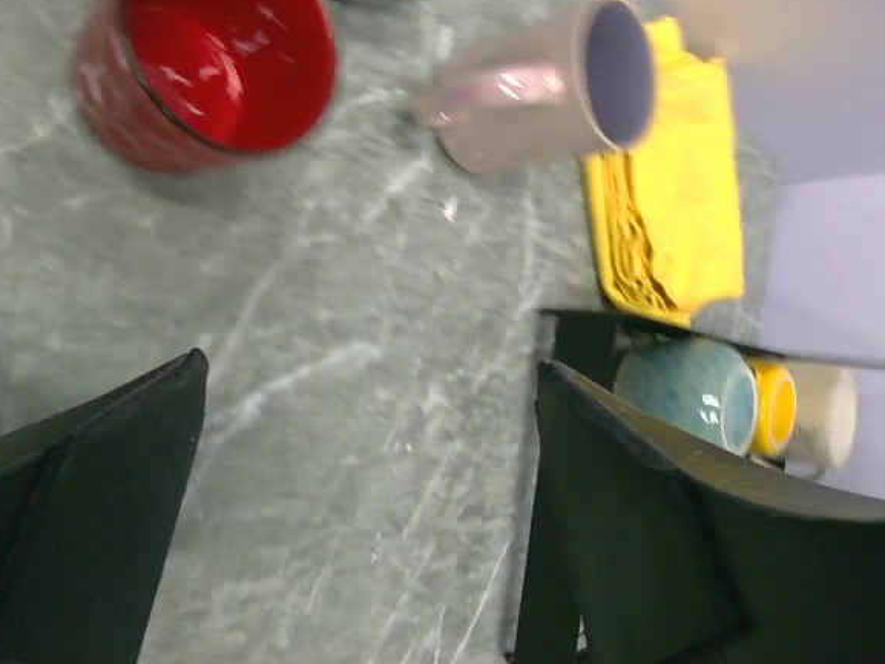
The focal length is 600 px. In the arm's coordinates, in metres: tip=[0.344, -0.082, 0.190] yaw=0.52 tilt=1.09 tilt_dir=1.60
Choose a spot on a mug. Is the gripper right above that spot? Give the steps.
Mug: pixel (206, 54)
Going straight down, the gripper lands at: (134, 339)
Offset right in the picture ≈ 0.026 m
Offset up in the picture ≈ 0.137 m
Picture right, in the arm's axes = (cos(yaw), sin(yaw)) = (cos(0.52), sin(0.52)) = (0.868, 0.497)
Picture up, in the arm's axes = (-sin(yaw), cos(yaw)) = (-0.497, 0.868)
Move = offset right × picture right + offset up × picture up = 0.026 × (0.868, 0.497) + 0.137 × (-0.497, 0.868) = (-0.046, 0.132) m
New position = tip + move = (0.344, -0.082) + (-0.046, 0.132) = (0.298, 0.050) m
Distance to move = √((-0.046)² + 0.132²) = 0.140 m
Lined up (within 0.02 m)? 0.140 ≥ 0.02, so no
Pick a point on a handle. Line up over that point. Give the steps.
Handle: pixel (503, 88)
Going straight down, the gripper lands at: (134, 339)
Offset right in the picture ≈ 0.147 m
Offset up in the picture ≈ 0.129 m
Picture right, in the arm's axes = (cos(yaw), sin(yaw)) = (cos(0.52), sin(0.52)) = (0.868, 0.497)
Picture up, in the arm's axes = (-sin(yaw), cos(yaw)) = (-0.497, 0.868)
Move = offset right × picture right + offset up × picture up = 0.147 × (0.868, 0.497) + 0.129 × (-0.497, 0.868) = (0.063, 0.185) m
New position = tip + move = (0.344, -0.082) + (0.063, 0.185) = (0.407, 0.103) m
Distance to move = √(0.063² + 0.185²) = 0.195 m
Lined up to begin with (within 0.02 m)? 0.195 ≥ 0.02, so no
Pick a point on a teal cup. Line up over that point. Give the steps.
Teal cup: pixel (694, 384)
Going straight down, the gripper lands at: (134, 339)
Offset right in the picture ≈ 0.382 m
Offset up in the picture ≈ -0.040 m
Picture right, in the arm's axes = (cos(yaw), sin(yaw)) = (cos(0.52), sin(0.52)) = (0.868, 0.497)
Picture up, in the arm's axes = (-sin(yaw), cos(yaw)) = (-0.497, 0.868)
Move = offset right × picture right + offset up × picture up = 0.382 × (0.868, 0.497) + (-0.040) × (-0.497, 0.868) = (0.351, 0.155) m
New position = tip + move = (0.344, -0.082) + (0.351, 0.155) = (0.695, 0.073) m
Distance to move = √(0.351² + 0.155²) = 0.384 m
Lined up to begin with (within 0.02 m)? 0.384 ≥ 0.02, so no
